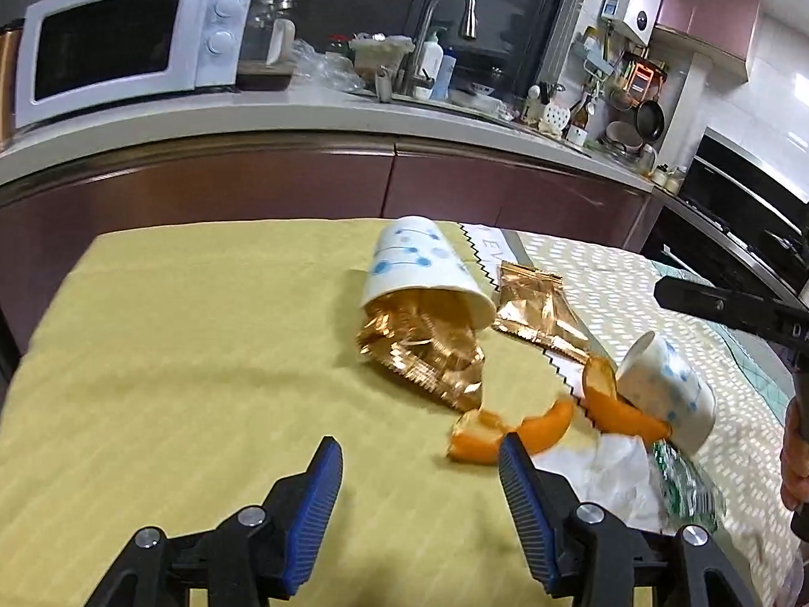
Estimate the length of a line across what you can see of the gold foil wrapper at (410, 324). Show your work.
Real size ≈ 7.2 cm
Edges: (371, 301), (482, 366)
Apparent size = sqrt((482 - 371)^2 + (366 - 301)^2) = 129 px
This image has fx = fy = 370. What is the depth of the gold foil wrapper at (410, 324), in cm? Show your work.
Depth = focal length * real size / apparent size = 370 * 7.2 / 129 = 20.7 cm
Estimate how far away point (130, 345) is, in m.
0.166
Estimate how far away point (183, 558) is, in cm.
6.3
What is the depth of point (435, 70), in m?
0.995
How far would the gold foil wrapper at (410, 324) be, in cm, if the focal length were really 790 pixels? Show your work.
Depth = focal length * real size / apparent size = 790 * 7.2 / 129 = 44.1 cm
